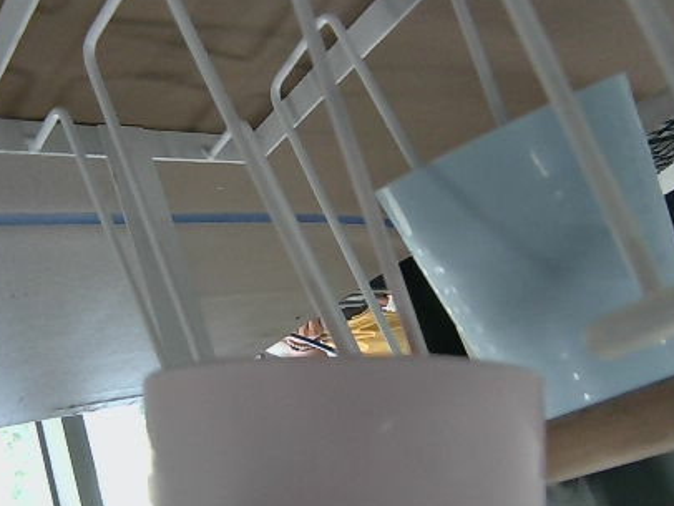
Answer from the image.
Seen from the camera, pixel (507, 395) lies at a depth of 108 mm.
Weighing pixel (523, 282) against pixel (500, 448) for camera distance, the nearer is pixel (500, 448).
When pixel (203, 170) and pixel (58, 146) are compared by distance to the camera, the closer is pixel (58, 146).
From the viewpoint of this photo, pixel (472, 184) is 204 mm away.
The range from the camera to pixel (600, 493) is 648 mm.
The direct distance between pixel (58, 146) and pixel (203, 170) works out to 89 mm.
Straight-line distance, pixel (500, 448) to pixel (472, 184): 108 mm.
